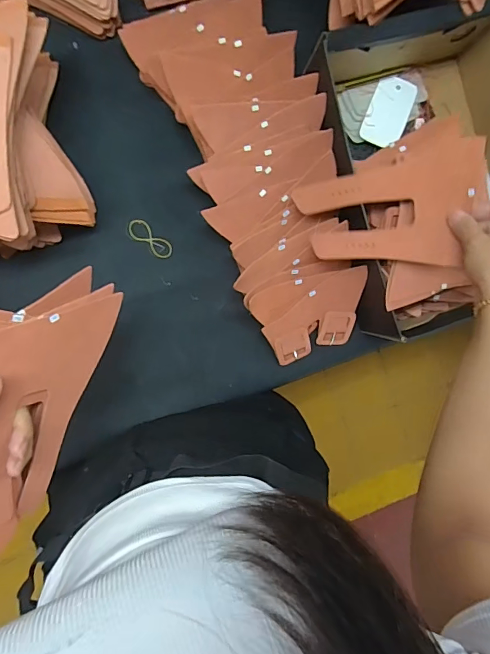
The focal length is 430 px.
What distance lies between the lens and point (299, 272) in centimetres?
51.1

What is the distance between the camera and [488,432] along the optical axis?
35.5 centimetres

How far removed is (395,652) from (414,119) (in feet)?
1.945

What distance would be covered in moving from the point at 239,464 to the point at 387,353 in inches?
39.69

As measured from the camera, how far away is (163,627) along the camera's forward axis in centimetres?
20.0

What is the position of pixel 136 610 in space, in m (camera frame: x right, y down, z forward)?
(-0.053, 0.138, 0.210)

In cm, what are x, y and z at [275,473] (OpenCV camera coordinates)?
(2.9, 13.8, 40.7)

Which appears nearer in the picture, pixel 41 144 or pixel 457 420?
pixel 457 420

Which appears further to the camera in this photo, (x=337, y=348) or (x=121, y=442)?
(x=337, y=348)

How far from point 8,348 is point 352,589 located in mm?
284

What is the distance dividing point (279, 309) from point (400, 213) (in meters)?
0.172

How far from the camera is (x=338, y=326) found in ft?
1.852

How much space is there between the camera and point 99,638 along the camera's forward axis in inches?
7.91

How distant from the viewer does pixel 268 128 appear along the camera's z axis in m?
0.498

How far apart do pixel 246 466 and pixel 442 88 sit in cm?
55.9

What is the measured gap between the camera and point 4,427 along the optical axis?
0.336 metres

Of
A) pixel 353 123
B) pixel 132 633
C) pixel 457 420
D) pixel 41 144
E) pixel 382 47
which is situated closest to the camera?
pixel 132 633

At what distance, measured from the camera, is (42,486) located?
1.310 ft

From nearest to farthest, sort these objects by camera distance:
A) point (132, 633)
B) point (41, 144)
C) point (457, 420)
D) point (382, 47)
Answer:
point (132, 633), point (457, 420), point (41, 144), point (382, 47)

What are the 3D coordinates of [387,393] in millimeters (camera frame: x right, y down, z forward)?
(436, 204, 1318)

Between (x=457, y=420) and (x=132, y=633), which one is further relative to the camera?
(x=457, y=420)

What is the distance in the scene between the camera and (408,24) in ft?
1.558

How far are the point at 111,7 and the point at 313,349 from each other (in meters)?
0.469
